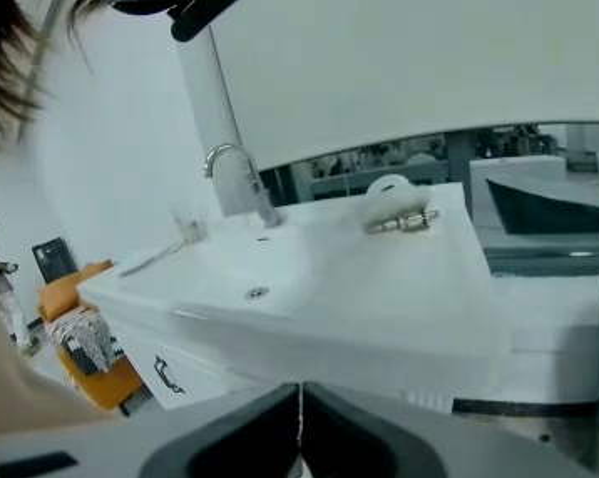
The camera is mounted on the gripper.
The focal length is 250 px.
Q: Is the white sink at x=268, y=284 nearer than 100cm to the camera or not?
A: yes
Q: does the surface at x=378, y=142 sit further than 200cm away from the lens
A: no
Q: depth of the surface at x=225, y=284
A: I'd say 64.7cm.
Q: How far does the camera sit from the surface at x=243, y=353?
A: About 28.0cm.
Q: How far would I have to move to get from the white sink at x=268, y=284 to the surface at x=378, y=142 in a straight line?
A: Close to 54.5cm.
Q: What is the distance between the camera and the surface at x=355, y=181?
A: Estimated at 142.3cm.
